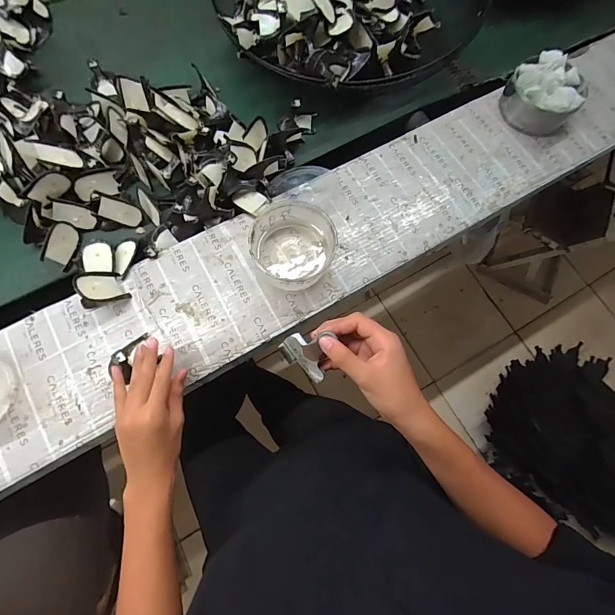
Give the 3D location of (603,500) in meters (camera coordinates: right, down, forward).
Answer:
(0.908, 0.592, 1.087)

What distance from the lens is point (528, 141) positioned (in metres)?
0.619

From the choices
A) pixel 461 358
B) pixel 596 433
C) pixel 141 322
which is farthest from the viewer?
pixel 461 358

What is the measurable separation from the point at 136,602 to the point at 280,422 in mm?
440

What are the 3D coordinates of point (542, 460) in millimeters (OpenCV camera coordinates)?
(757, 494, 1141)

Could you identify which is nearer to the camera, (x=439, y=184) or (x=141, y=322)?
(x=141, y=322)

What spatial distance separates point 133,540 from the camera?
38.7 cm

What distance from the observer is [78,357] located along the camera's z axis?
480 millimetres

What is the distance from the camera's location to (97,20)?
2.278 ft

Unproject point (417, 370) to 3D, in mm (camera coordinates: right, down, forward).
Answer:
(433, 248, 1397)

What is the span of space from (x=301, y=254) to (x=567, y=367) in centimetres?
128.5

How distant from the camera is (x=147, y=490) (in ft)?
1.295

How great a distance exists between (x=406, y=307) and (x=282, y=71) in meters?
1.036

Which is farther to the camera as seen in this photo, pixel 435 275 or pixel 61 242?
pixel 435 275

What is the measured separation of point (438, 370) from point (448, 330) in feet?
0.540

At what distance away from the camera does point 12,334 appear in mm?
491

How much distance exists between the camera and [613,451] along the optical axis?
41.49 inches

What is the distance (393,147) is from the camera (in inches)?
23.87

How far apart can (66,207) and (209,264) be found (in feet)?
0.750

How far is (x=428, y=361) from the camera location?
1.377m

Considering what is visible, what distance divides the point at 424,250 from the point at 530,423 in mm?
938

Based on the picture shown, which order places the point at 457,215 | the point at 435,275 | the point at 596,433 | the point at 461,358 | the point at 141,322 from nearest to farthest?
the point at 141,322
the point at 457,215
the point at 596,433
the point at 461,358
the point at 435,275

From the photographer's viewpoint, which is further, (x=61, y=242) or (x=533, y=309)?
(x=533, y=309)
